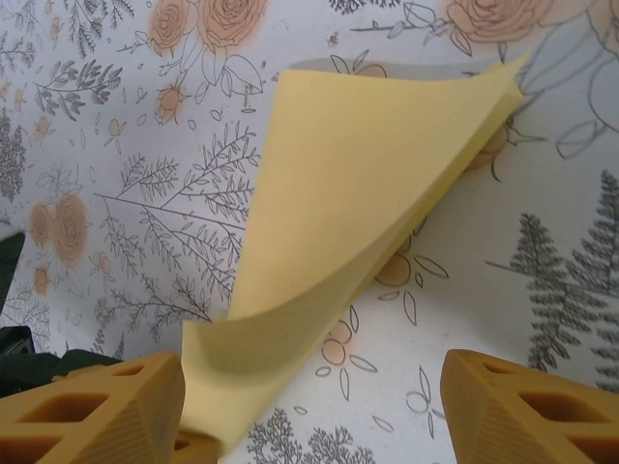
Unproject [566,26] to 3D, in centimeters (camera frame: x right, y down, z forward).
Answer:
(6.4, -5.1, 9.4)

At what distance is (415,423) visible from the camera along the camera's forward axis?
0.118m

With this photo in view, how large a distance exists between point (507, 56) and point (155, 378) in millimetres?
118

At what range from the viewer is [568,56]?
94mm

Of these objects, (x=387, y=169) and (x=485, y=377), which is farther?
(x=387, y=169)

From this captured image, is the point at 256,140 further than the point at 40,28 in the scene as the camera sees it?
No

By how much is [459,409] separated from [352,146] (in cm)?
7.6

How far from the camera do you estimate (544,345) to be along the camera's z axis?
0.098 metres

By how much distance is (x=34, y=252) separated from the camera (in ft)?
0.884

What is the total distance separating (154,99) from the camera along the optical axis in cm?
18.8

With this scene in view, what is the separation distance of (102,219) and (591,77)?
0.748 ft

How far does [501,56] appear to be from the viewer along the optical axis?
103 mm

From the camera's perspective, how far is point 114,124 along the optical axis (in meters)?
0.208

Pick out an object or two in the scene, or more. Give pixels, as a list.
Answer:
- curled sheet (358, 213)

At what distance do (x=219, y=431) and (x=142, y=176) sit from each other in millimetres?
127

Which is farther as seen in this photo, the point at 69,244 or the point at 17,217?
the point at 17,217

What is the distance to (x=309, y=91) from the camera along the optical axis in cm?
13.2

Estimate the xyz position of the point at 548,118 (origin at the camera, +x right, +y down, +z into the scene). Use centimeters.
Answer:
(6.1, -2.9, 9.7)
